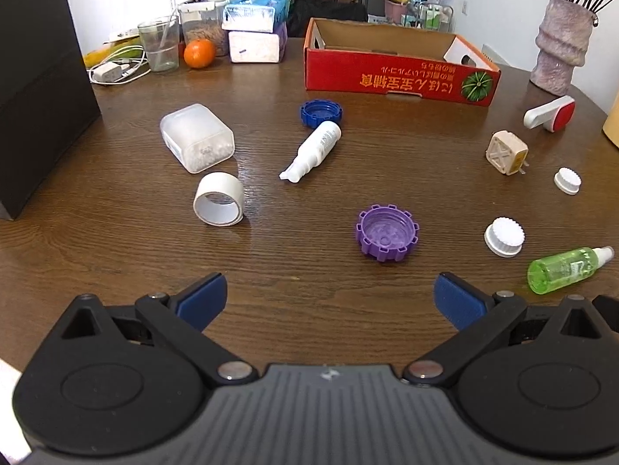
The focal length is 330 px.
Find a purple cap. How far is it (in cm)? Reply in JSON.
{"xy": [385, 231], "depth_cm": 28.5}
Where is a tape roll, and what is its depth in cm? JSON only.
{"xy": [218, 204], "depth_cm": 29.1}
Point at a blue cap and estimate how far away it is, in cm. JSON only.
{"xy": [315, 113], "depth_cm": 43.7}
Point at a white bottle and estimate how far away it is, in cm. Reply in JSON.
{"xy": [315, 148], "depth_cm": 34.8}
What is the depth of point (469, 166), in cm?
38.9
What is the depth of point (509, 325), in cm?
7.4
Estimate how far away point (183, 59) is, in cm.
61.6
